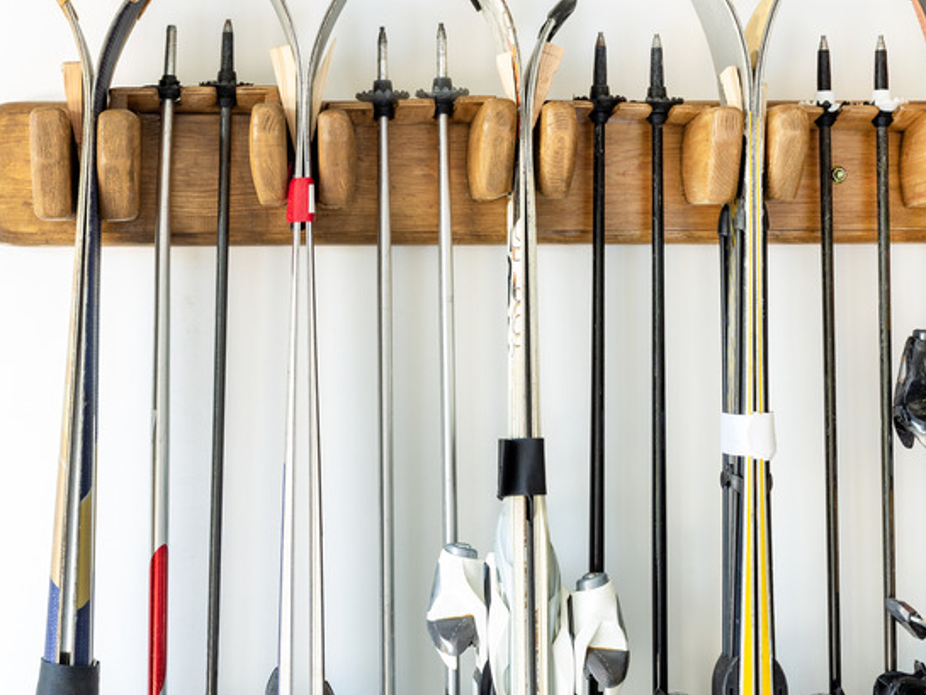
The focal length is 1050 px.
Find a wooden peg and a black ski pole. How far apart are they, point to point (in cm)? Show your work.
Wooden peg: at (51, 163), depth: about 156.1 cm
Black ski pole: at (887, 332), depth: about 166.0 cm
Offset across the image: about 131.5 cm
Depth offset = 166.0 - 156.1 = 9.9 cm
Total distance = sqrt(offset across the image^2 + depth offset^2) = sqrt(131.5^2 + 9.9^2) = 131.9 cm
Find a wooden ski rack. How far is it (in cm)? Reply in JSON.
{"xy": [485, 214], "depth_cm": 170.2}
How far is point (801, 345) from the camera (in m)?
1.774
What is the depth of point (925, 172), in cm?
165.9
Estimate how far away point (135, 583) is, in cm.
172.5
